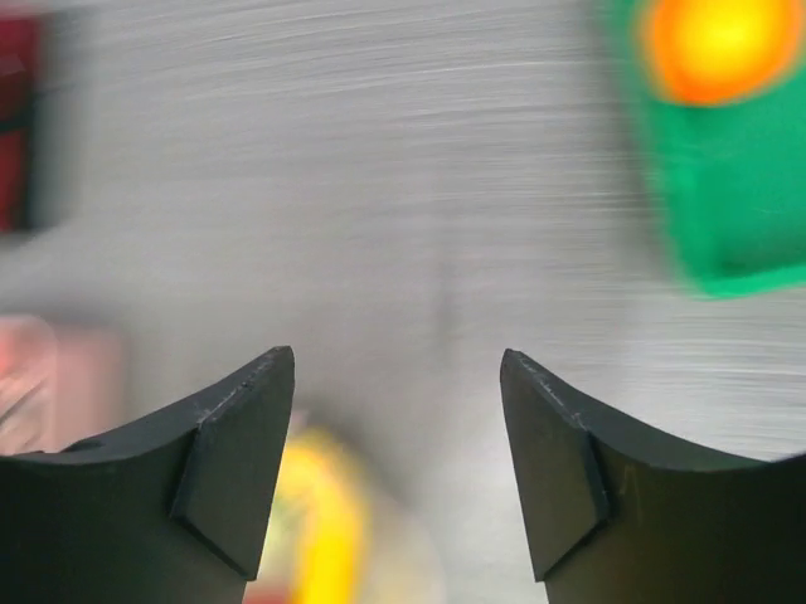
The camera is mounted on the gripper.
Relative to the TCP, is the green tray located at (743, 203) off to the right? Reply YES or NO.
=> YES.
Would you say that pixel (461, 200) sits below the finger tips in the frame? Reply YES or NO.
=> NO.
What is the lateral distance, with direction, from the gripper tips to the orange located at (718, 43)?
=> The lateral move that lines the hand up with the orange located at (718, 43) is 17.3 cm right.
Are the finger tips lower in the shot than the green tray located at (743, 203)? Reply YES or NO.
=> YES.
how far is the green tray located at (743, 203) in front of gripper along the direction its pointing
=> The along-axis distance from the fingertips to the green tray located at (743, 203) works out to 17.2 cm.
